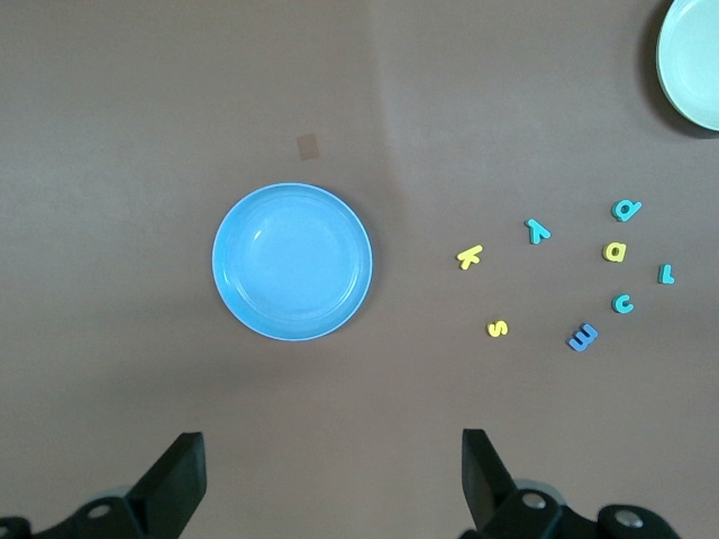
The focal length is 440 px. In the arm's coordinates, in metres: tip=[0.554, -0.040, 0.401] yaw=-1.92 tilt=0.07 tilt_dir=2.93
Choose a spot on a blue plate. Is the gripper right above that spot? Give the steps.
Blue plate: pixel (293, 249)
Spot straight below the gripper: (351, 273)
Gap right in the picture ≈ -0.073 m
Gap up in the picture ≈ 0.032 m
Picture right, in the arm's axes = (cos(yaw), sin(yaw)) = (cos(-1.92), sin(-1.92)) = (-0.342, -0.940)
Picture up, in the arm's axes = (-sin(yaw), cos(yaw)) = (0.940, -0.342)
Move = gap right * picture right + gap up * picture up = -0.073 * (-0.342, -0.940) + 0.032 * (0.940, -0.342) = (0.055, 0.058) m
Target = tip + move = (0.554, -0.040) + (0.055, 0.058) = (0.609, 0.018) m
Distance to move = sqrt(0.055^2 + 0.058^2) = 0.080 m
Lined up (within 0.02 m)? 0.080 >= 0.02, so no
